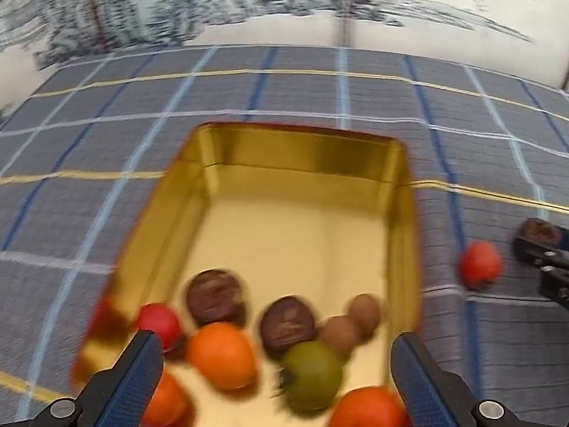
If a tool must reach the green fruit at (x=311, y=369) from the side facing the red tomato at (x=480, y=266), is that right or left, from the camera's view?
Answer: Right.
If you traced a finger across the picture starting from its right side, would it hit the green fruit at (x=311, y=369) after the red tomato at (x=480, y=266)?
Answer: Yes.
